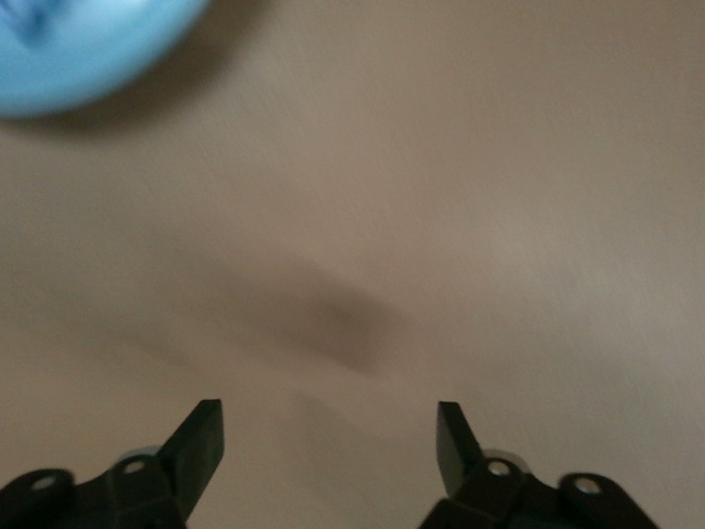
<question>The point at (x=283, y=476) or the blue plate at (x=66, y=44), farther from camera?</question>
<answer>The point at (x=283, y=476).</answer>
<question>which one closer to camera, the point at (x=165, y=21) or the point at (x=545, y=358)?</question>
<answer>The point at (x=165, y=21).</answer>
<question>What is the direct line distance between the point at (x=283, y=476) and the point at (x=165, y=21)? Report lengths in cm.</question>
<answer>Approximately 19.7 centimeters.</answer>
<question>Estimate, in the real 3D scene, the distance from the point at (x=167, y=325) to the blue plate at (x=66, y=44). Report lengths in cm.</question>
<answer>Approximately 11.9 centimeters.</answer>
